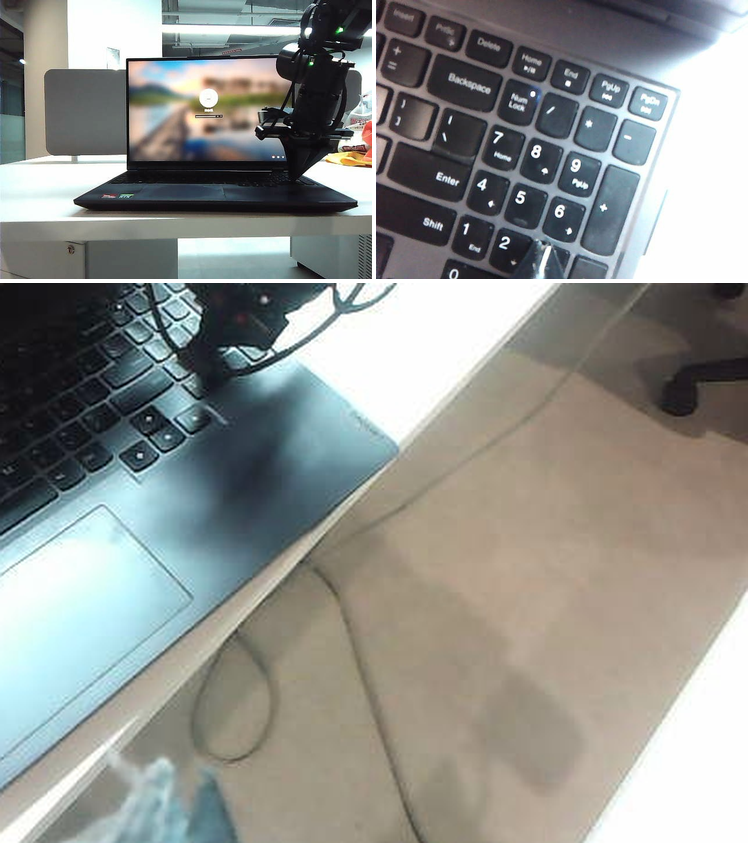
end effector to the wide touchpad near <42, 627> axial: 25.6 cm
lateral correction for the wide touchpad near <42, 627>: left
